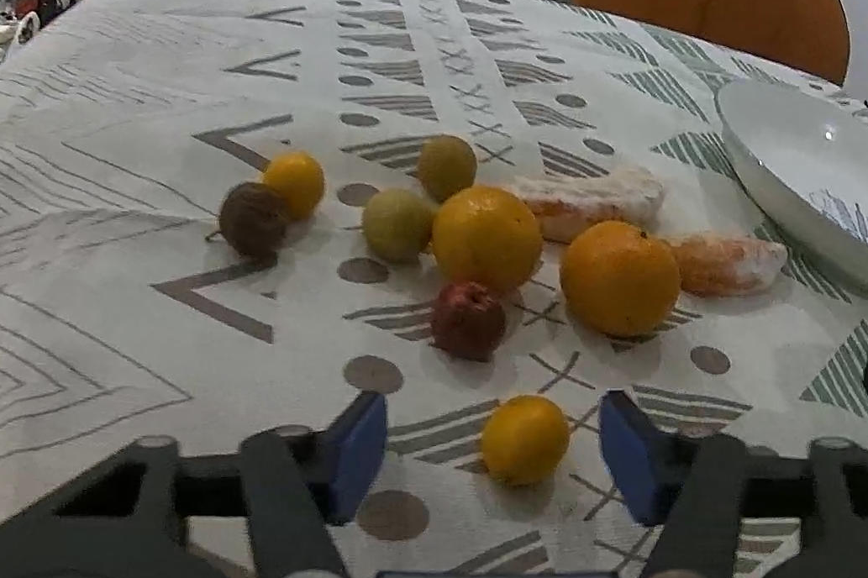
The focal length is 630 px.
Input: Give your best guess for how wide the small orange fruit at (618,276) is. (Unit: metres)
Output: 0.04 metres.
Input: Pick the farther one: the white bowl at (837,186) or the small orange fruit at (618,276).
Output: The white bowl.
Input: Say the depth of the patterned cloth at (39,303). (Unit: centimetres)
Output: 17 centimetres.
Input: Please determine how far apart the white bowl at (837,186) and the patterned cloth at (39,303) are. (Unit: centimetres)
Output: 44 centimetres.
